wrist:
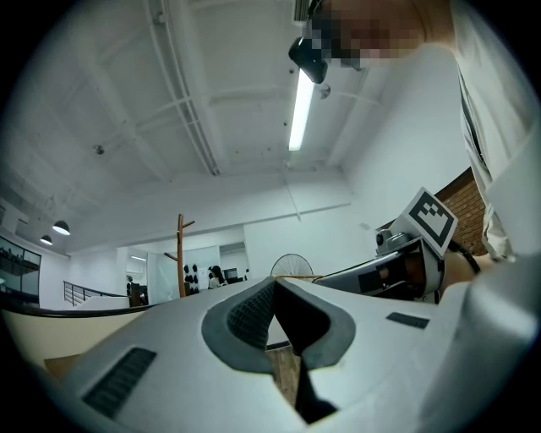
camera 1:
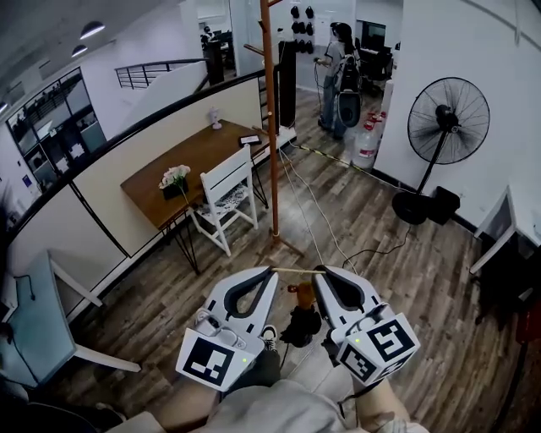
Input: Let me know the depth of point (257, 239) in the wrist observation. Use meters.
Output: 2.25 m
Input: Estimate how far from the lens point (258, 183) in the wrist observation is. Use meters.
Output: 2.65 m
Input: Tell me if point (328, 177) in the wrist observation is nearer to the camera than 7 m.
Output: Yes
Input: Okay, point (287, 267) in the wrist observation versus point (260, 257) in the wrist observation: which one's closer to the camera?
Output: Point (287, 267) in the wrist observation
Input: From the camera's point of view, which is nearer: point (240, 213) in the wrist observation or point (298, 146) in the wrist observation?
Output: Point (298, 146) in the wrist observation
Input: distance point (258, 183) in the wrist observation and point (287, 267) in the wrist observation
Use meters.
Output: 1.75 m
